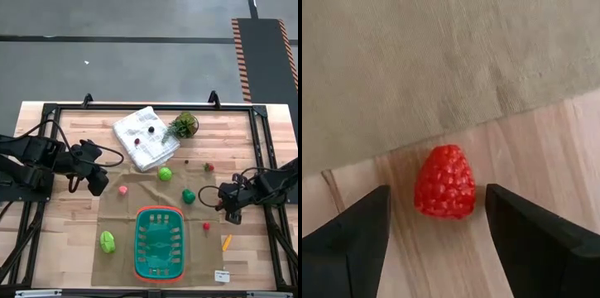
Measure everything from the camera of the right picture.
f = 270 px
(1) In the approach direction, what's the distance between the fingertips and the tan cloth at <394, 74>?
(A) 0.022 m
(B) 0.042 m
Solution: (A)
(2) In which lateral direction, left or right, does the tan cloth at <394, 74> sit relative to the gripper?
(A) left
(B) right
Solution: (A)
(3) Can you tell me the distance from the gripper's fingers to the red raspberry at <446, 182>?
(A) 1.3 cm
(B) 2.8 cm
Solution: (A)
